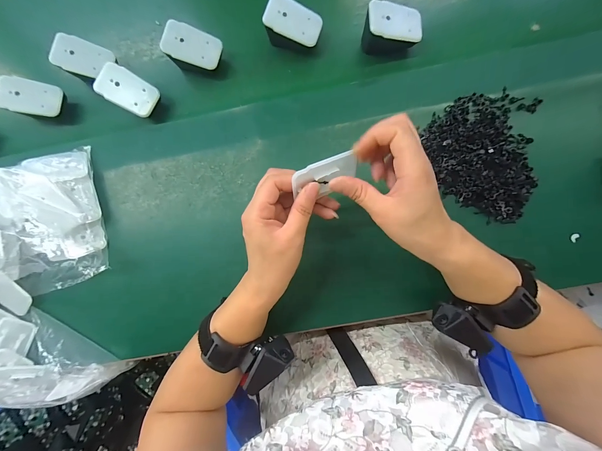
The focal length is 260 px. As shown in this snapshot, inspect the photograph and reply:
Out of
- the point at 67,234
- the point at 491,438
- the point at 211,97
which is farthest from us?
the point at 211,97

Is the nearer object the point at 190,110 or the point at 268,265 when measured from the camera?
the point at 268,265

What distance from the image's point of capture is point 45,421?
429 millimetres

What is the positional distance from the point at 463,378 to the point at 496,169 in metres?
0.249

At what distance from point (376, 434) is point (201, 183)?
12.55 inches

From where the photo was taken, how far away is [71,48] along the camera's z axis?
12.54 inches

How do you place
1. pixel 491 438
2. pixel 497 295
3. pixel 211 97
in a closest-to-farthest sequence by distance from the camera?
pixel 491 438 < pixel 497 295 < pixel 211 97

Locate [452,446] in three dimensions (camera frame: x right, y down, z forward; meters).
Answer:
(0.111, 0.163, 0.189)

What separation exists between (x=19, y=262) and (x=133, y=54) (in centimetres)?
30.5

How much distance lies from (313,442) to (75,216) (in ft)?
1.163

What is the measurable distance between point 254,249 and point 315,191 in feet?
0.249

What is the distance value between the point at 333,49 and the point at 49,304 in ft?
1.622

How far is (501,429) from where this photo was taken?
185mm

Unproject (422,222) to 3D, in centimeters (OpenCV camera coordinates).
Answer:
(10.1, -0.3, 21.3)

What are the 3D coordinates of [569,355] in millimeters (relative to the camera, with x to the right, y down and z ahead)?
(243, 118, 233)

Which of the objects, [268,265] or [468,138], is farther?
[468,138]

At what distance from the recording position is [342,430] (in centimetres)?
21.5

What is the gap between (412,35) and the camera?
30.5cm

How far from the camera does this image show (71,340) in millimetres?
315

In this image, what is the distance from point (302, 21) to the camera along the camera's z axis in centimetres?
31.3

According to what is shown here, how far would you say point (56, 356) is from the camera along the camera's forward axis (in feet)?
0.988

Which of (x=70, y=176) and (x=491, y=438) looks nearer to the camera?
(x=491, y=438)

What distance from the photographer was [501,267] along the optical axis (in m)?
0.235
